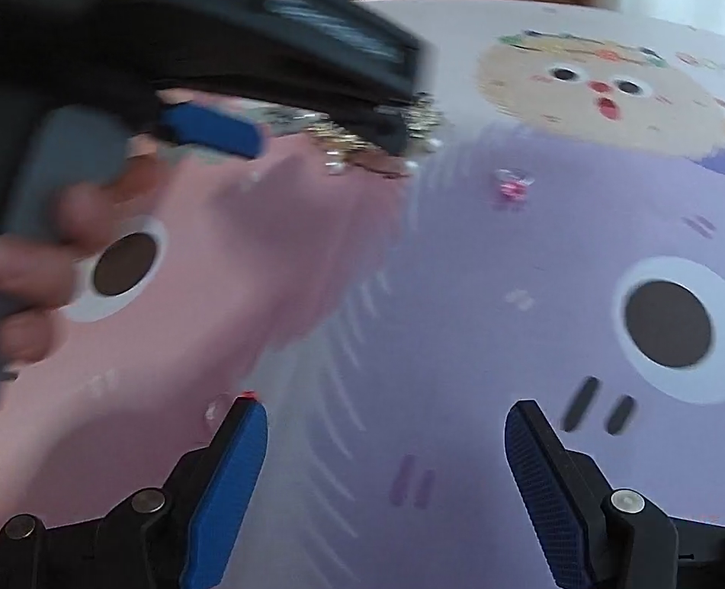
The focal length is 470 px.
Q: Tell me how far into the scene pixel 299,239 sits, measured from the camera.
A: around 21.7 cm
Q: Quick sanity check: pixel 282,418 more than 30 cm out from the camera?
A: no
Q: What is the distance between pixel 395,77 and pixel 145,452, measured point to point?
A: around 15.8 cm
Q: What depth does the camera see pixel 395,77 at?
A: around 10.7 cm
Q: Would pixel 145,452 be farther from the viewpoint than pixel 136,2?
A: yes
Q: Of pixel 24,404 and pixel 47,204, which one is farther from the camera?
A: pixel 24,404
